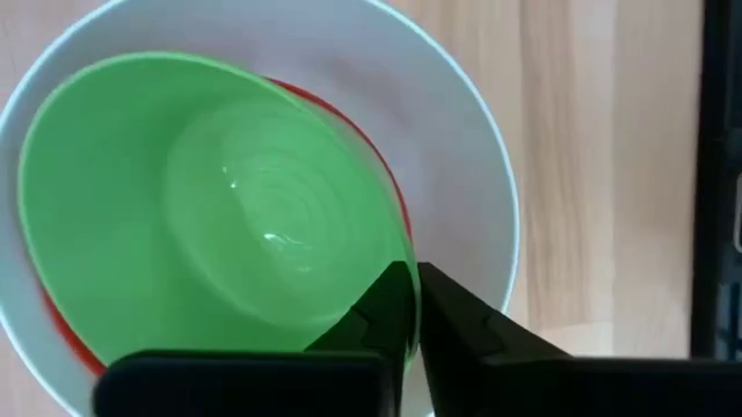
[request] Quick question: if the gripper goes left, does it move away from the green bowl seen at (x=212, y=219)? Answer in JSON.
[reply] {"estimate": false}
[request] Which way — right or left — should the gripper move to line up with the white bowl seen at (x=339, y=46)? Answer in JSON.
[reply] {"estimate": "left"}
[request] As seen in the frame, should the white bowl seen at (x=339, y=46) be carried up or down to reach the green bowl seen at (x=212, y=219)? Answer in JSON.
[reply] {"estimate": "down"}
